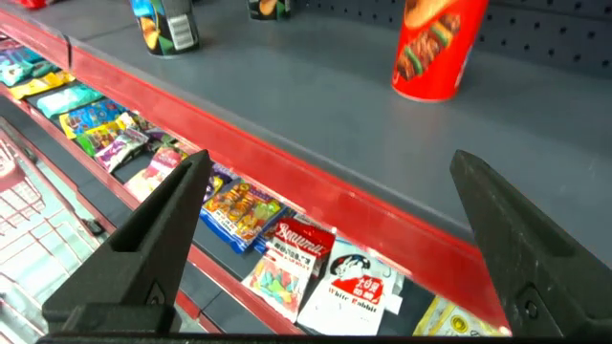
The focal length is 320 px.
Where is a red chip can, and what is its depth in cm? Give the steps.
Location: (441, 25)
Endpoints: (399, 41), (468, 53)
Size in pixels = √((468 − 399)² + (53 − 41)²) = 70 px
Real size ≈ 5.9 cm
Depth = focal length × real size ÷ size in pixels = 320 × 5.9 ÷ 70 = 27.0 cm
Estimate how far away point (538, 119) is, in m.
0.29
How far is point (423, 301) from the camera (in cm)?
59.0
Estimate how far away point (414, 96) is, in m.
0.31
